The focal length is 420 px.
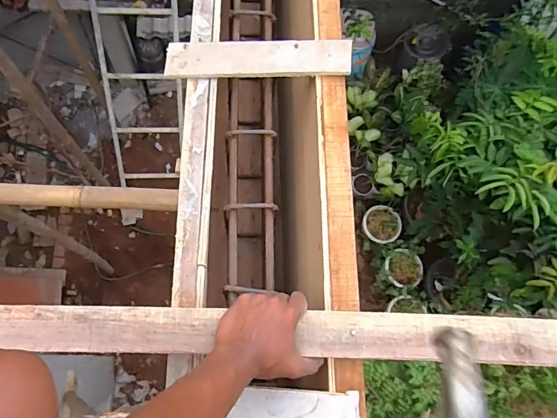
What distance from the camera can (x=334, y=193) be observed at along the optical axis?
0.664m

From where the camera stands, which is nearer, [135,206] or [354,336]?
[354,336]

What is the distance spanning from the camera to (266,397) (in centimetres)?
58.7

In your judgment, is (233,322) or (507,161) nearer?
(233,322)

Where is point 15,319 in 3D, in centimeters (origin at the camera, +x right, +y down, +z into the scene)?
(-34.8, 14.5, 53.4)

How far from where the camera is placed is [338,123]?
0.694 metres

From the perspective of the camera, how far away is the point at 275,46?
2.359 feet

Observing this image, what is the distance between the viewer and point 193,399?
395mm

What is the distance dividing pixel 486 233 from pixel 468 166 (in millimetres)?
527

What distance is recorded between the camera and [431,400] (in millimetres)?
1873

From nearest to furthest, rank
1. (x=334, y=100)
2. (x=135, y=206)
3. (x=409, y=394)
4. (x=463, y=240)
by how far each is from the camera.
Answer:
(x=334, y=100), (x=135, y=206), (x=409, y=394), (x=463, y=240)

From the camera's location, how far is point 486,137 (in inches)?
81.40

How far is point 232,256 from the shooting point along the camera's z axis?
70.4cm

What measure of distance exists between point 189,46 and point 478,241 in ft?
6.830

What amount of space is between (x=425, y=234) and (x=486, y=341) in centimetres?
229.9

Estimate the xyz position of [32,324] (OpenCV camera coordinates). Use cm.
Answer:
(-32.4, 15.1, 53.4)

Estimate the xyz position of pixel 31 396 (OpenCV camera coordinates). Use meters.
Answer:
(-0.174, 0.131, 0.288)

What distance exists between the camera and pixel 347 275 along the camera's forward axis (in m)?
0.637

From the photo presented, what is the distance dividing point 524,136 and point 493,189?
0.349 metres

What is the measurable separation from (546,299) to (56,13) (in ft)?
9.878

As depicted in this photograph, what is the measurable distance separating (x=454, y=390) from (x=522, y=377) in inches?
76.22

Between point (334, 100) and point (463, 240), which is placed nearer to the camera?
point (334, 100)

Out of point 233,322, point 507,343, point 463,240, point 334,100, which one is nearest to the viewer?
point 233,322
